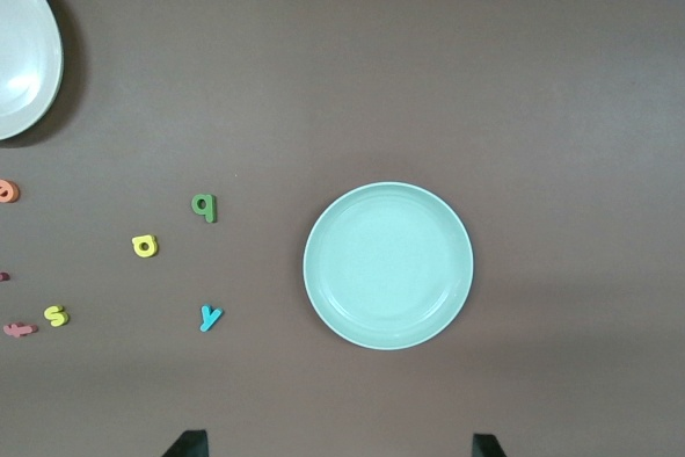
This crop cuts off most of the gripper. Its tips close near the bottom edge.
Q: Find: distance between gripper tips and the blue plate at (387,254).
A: 15 inches
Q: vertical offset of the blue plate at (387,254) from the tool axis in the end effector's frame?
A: up by 2 inches
